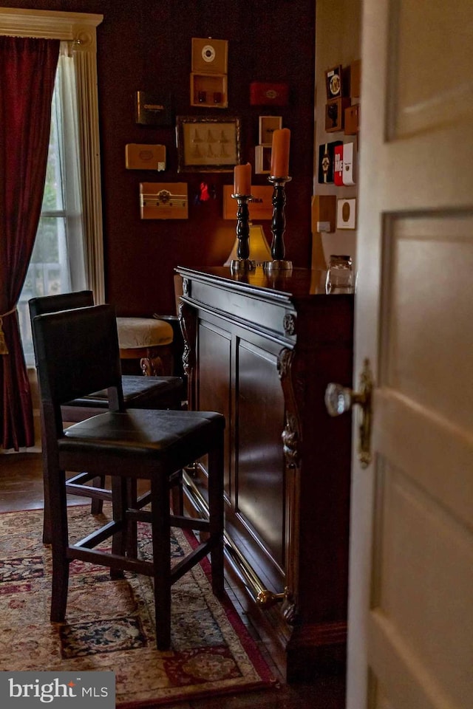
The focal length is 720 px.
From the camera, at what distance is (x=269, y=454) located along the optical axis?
2180 mm

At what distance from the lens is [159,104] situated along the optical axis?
4355 mm

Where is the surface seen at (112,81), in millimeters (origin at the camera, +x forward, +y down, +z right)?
(4289, -1631, -740)

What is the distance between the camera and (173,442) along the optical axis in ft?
6.71

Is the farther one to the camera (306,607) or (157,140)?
(157,140)

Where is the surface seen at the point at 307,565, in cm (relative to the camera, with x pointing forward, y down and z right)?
(193, 57, 19)

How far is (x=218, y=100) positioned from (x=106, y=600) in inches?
126

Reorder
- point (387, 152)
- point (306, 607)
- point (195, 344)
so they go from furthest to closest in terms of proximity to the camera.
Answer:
point (195, 344) → point (306, 607) → point (387, 152)

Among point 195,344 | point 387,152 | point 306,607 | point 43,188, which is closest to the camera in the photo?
point 387,152

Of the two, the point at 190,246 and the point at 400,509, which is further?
the point at 190,246

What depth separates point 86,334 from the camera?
2.22 meters

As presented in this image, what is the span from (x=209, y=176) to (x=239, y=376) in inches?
96.4

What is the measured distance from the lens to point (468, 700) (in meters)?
0.86

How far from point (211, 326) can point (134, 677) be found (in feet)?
4.35

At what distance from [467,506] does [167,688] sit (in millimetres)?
1380

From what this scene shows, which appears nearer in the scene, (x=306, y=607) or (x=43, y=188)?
(x=306, y=607)

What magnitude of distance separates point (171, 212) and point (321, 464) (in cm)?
291

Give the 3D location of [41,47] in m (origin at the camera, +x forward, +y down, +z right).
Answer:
(4.06, -1.74, -1.11)

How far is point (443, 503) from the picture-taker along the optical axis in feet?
2.96

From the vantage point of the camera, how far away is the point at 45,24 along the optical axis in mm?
4062

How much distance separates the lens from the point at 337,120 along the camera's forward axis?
4.32 metres

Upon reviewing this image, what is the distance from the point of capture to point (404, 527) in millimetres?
1037

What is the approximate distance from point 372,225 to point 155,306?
3578 mm
